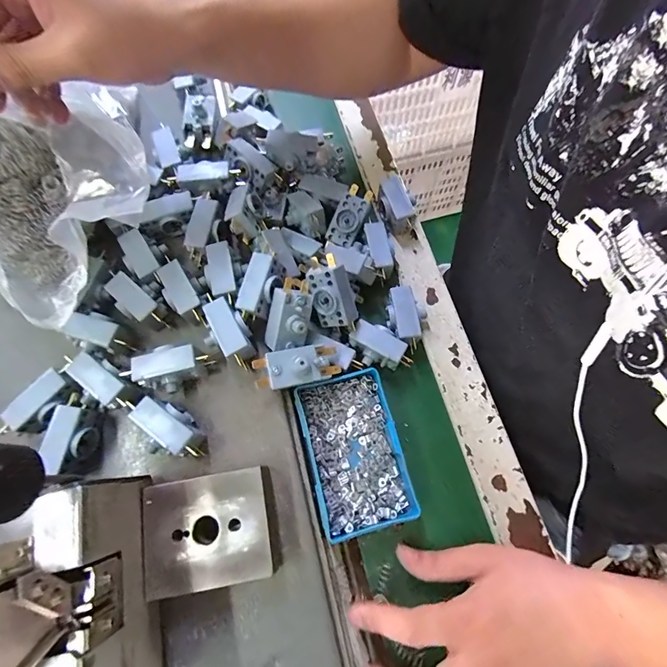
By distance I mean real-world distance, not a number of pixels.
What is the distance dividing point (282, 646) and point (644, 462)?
25.4 centimetres

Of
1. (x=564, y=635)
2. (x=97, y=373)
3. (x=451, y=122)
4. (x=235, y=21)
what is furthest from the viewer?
(x=451, y=122)

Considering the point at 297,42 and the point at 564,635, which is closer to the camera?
the point at 564,635

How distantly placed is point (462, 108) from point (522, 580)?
0.901 metres

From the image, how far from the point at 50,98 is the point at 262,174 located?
0.158m

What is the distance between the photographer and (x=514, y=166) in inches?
10.60

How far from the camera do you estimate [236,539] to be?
238 millimetres

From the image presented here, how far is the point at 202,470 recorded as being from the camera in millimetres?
275

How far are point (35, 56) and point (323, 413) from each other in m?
0.284

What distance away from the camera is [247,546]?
237 millimetres

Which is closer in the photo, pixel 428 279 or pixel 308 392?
pixel 308 392

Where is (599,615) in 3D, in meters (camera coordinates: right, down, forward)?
(0.154, 0.163, 0.215)

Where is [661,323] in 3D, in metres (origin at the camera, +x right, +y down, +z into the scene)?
(0.158, -0.005, 0.178)

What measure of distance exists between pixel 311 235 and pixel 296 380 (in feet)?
0.473

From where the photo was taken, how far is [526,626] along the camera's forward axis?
0.726 ft

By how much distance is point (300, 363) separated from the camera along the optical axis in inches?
10.79

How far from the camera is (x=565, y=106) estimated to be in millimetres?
207

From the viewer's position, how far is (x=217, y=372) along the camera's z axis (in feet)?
0.982

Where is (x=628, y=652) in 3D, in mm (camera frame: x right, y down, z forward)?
(166, 180, 209)

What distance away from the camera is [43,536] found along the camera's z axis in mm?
190

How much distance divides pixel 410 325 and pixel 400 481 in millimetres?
126

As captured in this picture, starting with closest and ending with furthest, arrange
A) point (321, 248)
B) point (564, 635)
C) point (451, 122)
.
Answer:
point (564, 635)
point (321, 248)
point (451, 122)

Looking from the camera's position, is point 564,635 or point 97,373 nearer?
point 564,635
